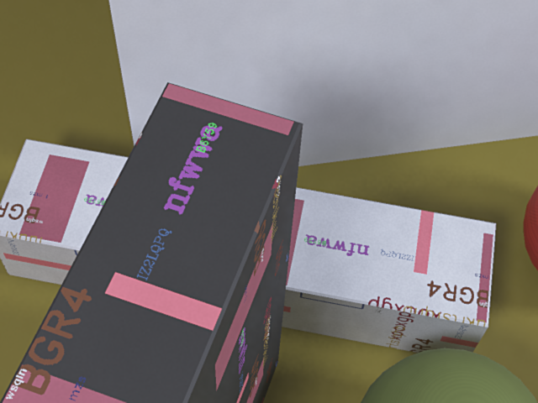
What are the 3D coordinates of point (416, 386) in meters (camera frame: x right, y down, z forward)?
(0.049, 0.062, 0.308)

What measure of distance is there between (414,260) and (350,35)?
91 mm

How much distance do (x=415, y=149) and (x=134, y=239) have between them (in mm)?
243

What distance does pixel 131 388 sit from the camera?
0.639 ft

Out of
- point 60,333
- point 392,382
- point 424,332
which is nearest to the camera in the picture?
point 60,333

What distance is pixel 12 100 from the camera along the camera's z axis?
1.448 feet

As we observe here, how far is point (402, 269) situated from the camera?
358mm

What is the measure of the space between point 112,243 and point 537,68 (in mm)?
244

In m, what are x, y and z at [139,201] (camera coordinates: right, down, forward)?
(-0.031, 0.000, 0.218)

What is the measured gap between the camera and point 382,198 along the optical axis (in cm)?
41.9

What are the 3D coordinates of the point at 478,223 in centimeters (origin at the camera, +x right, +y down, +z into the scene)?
(8.4, 0.9, 37.0)

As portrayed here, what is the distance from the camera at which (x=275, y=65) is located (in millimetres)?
360

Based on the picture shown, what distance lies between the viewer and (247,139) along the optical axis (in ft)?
0.75

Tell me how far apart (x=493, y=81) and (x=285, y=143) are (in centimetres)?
19.4

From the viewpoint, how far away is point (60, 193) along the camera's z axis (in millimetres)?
371

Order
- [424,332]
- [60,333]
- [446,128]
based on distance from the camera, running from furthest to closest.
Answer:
[446,128]
[424,332]
[60,333]

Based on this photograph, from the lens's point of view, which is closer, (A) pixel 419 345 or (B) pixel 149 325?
(B) pixel 149 325

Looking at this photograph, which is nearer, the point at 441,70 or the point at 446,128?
the point at 441,70

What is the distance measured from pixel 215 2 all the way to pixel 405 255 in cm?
12.3

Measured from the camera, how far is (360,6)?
1.110 ft

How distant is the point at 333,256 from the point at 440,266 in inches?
1.66

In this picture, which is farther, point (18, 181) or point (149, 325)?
point (18, 181)

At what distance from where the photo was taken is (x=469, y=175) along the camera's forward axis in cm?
42.7
